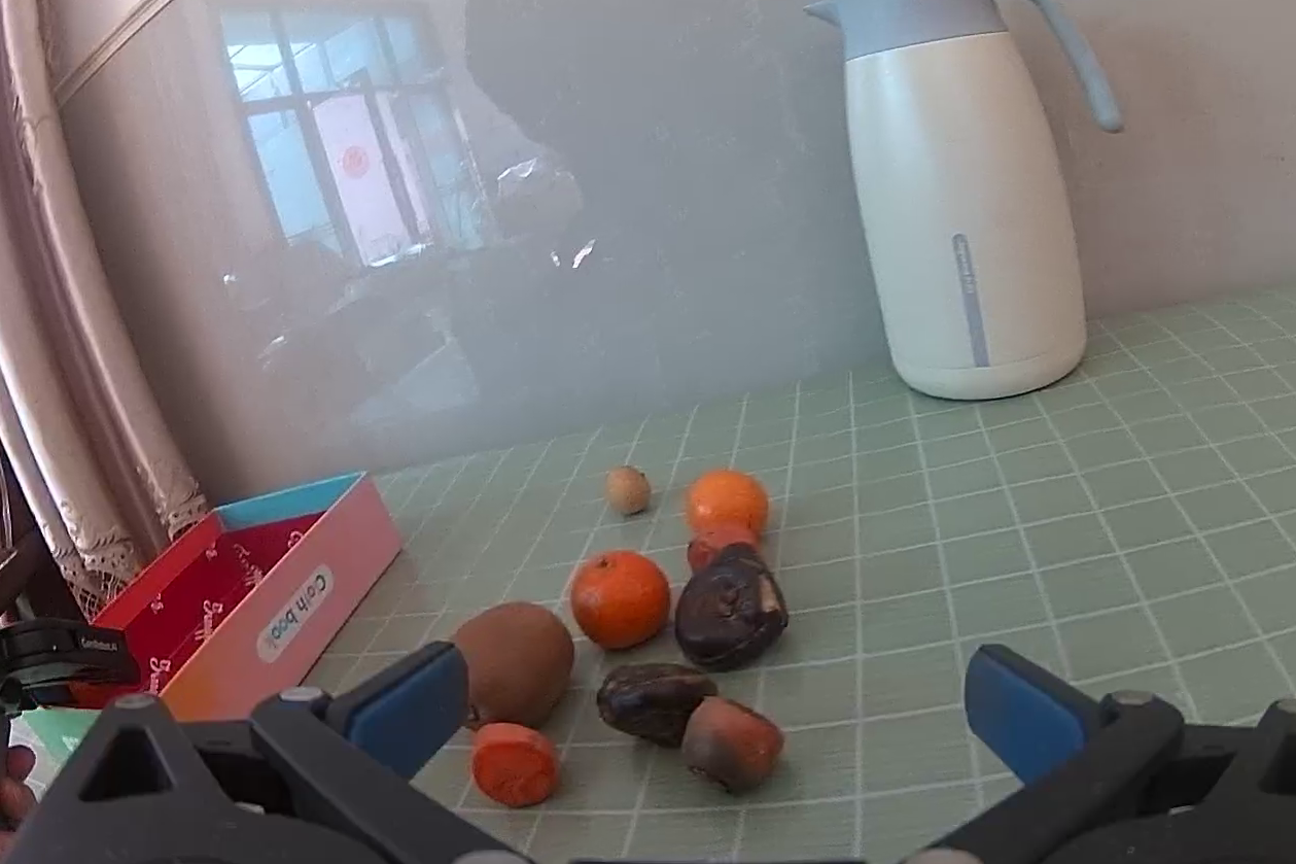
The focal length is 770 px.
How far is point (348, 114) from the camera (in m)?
0.538
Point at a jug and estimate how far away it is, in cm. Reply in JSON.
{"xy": [962, 200], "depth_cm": 38.2}
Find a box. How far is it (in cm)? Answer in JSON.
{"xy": [242, 618], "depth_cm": 32.2}
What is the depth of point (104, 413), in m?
0.623
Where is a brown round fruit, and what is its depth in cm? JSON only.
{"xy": [734, 744], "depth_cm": 22.2}
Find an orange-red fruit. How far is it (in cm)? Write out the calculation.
Pixel: (620, 590)
Edge pixels: (576, 620), (665, 576)
Apparent size = √((665 − 576)² + (620 − 576)²) = 99 px
Actual size ≈ 4.2 cm
Depth = focal length × actual size / apparent size = 770 × 4.2 / 99 = 32.7 cm
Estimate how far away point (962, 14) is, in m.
0.348
